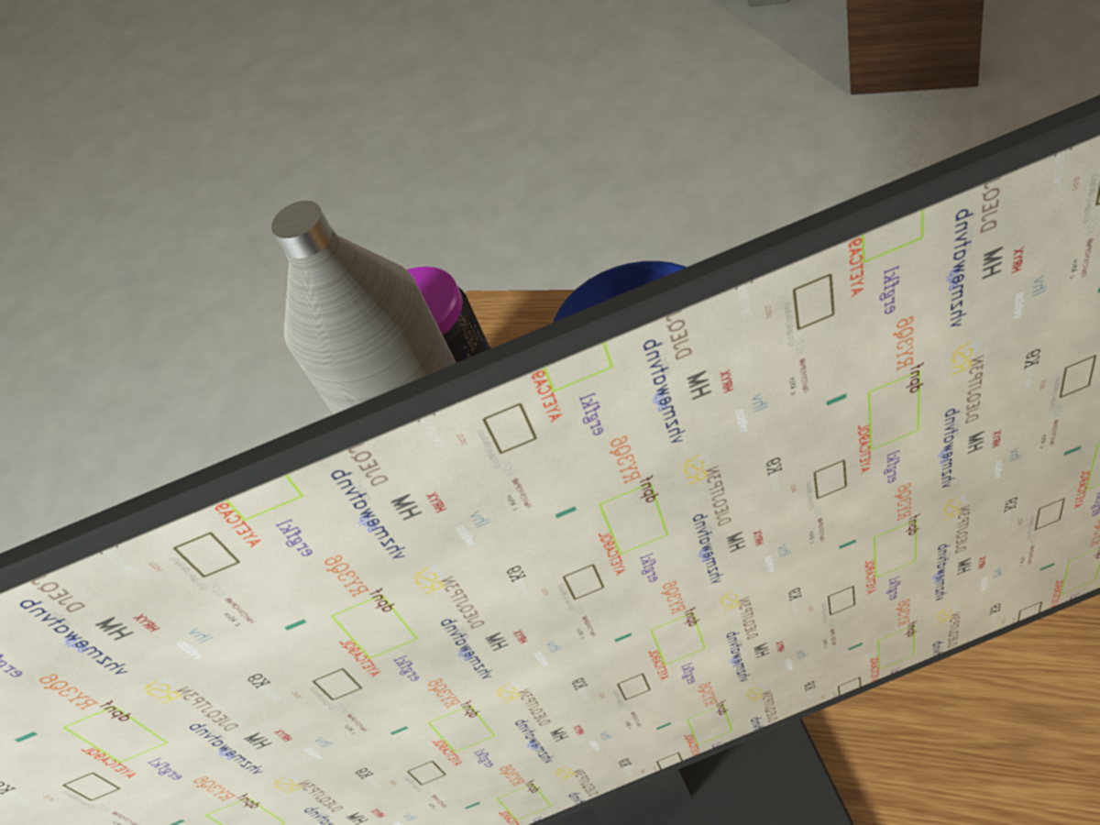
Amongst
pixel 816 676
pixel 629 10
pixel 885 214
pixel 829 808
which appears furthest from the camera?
pixel 629 10

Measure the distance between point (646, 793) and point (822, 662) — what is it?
0.153 meters

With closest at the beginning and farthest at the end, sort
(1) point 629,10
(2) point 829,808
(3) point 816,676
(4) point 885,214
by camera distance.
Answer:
(4) point 885,214 → (3) point 816,676 → (2) point 829,808 → (1) point 629,10

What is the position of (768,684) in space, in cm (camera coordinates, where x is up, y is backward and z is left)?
(-13.8, -55.6, -11.1)

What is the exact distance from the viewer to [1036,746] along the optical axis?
2.125 feet

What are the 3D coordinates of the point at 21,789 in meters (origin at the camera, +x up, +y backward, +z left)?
(-0.144, -0.418, 0.202)

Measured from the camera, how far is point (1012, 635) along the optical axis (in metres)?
0.690

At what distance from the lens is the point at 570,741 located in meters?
0.535

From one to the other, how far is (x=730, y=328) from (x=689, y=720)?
0.923ft

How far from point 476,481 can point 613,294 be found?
560 mm

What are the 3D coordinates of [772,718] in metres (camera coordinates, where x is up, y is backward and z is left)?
(-0.165, -0.590, -0.120)

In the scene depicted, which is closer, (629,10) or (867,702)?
(867,702)

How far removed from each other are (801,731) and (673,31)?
1771 mm

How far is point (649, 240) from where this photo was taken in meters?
1.839

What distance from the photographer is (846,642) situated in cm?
54.7

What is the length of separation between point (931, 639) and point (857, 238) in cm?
31.7

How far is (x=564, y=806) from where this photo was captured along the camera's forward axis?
1.944 ft

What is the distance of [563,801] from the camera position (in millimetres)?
587

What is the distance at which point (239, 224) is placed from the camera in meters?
2.150

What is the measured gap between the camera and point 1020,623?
0.600 meters

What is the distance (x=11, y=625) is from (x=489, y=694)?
0.201 metres
